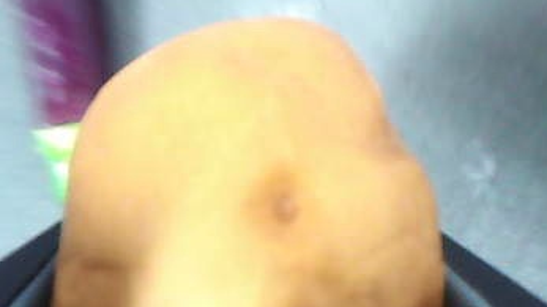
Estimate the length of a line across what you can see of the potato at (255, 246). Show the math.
Real span ≈ 5.2 cm
Edge pixels: (60, 246), (440, 246)
Apparent span = 440 − 60 = 380 px
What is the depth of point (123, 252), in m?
0.084
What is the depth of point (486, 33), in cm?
28.9
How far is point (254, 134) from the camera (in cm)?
8.7
